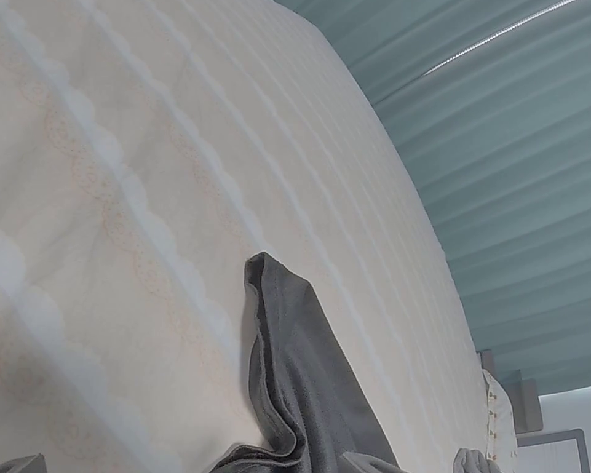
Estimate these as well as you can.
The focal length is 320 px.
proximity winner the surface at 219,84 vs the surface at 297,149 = the surface at 219,84
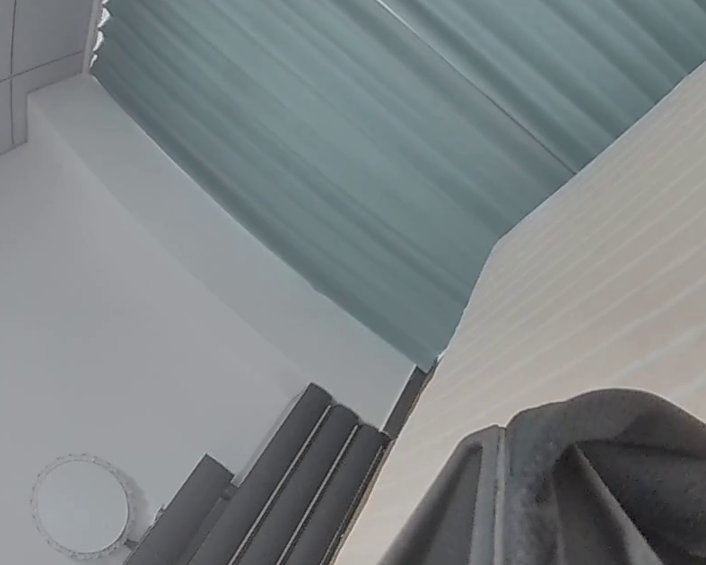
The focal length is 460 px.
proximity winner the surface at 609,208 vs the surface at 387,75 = the surface at 609,208
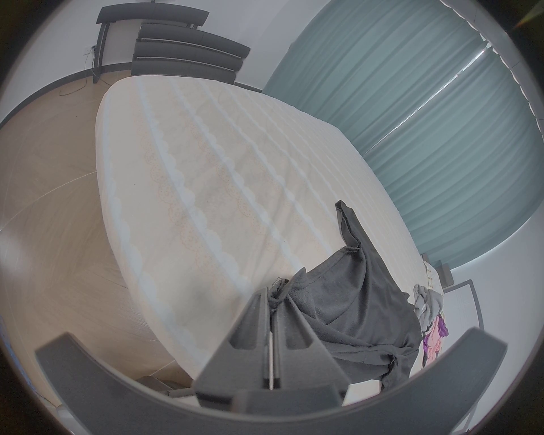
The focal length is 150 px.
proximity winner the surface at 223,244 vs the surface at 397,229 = the surface at 223,244
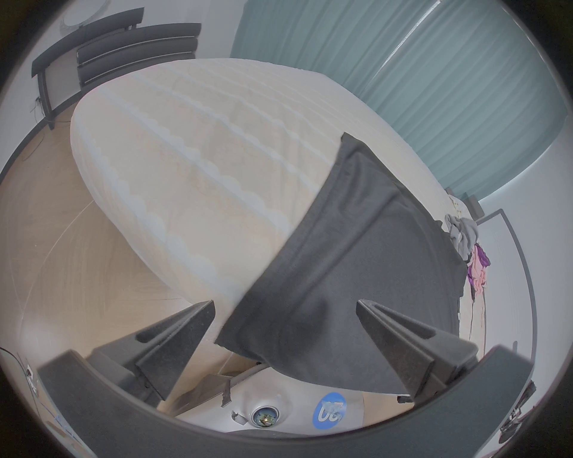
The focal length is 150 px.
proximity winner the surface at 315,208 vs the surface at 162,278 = the surface at 162,278
